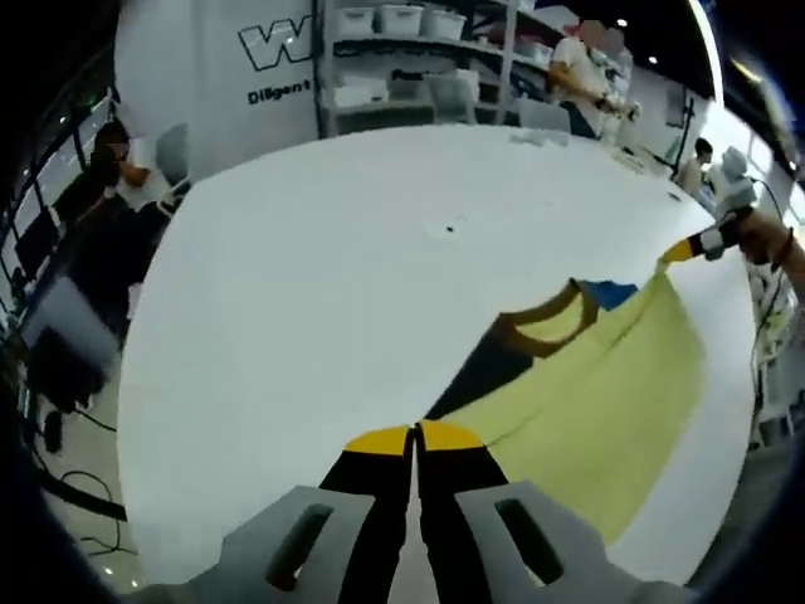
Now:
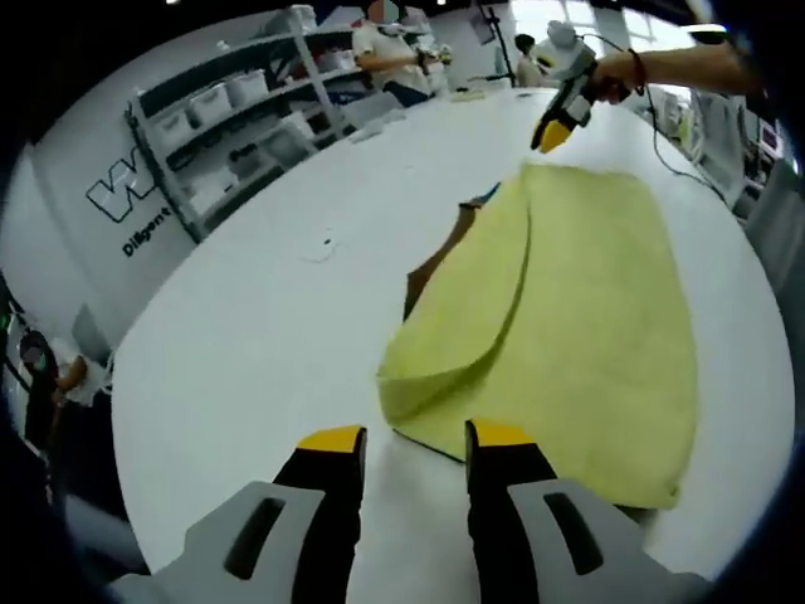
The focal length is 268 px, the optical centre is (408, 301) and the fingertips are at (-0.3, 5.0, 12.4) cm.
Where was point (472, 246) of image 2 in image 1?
[559, 328]
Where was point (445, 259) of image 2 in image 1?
[535, 324]
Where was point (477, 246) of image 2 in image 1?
[564, 329]
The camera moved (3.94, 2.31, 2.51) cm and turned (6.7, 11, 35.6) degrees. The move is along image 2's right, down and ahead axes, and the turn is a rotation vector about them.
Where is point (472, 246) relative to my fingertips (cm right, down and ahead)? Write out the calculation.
In image 1: (559, 328)
Lens distortion: too large to triangulate
Depth ≈ 21.8 cm
Right of the camera ≈ 5.4 cm
Down from the camera ≈ -4.7 cm
Offset = (right, down, depth) - fingertips = (5.4, -4.7, 21.8) - (-0.3, 5.0, 12.4) = (5.7, -9.7, 9.4) cm
If I closed now, would that point be between the fingertips? no
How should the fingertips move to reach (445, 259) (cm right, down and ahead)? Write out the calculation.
In image 1: (535, 324)
Lens distortion: too large to triangulate
Depth ≈ 21.7 cm
Right of the camera = (x - centre x) × depth / focal length = (445 - 408) × 21.7 / 268 = 3.0 cm
Down from the camera = (y - centre y) × depth / focal length = (259 - 301) × 21.7 / 268 = -3.4 cm
Offset = (right, down, depth) - fingertips = (3.0, -3.4, 21.7) - (-0.3, 5.0, 12.4) = (3.3, -8.4, 9.3) cm
If I closed now, would that point be between the fingertips? no
